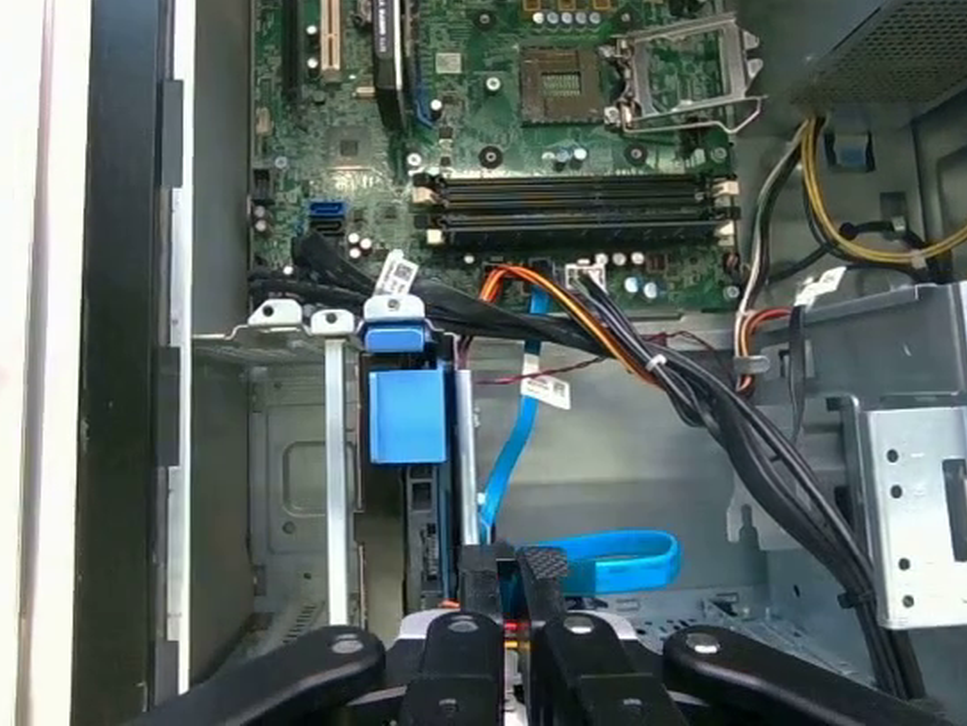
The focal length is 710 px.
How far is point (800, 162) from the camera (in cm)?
36.8
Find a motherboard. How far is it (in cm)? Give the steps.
Position in the image: (493, 50)
Endpoints: (254, 87), (731, 93)
Size in pixels = √((731 − 254)² + (93 − 87)²) = 477 px
Real size ≈ 24.2 cm
Distance from the camera = focal length × real size / size in pixels = 710 × 24.2 / 477 = 36.0 cm
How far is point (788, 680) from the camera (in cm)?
10.2
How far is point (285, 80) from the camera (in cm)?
35.2
